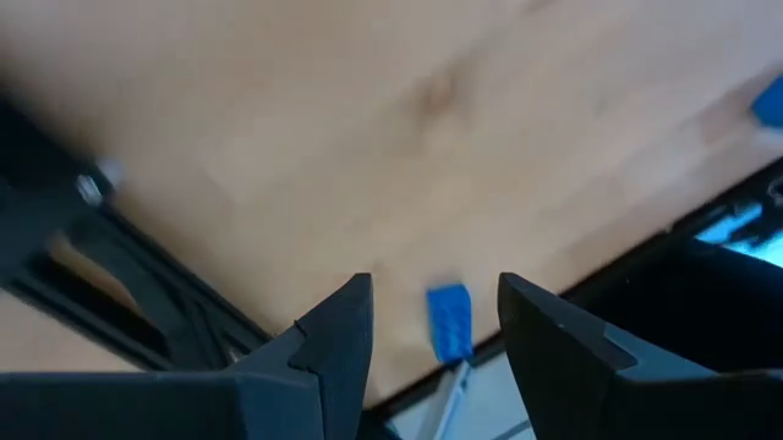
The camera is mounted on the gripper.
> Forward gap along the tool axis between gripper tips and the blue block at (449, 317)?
18.3 centimetres
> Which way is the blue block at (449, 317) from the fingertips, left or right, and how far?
3.4 centimetres to the right
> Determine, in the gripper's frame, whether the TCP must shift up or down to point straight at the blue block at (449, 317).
down
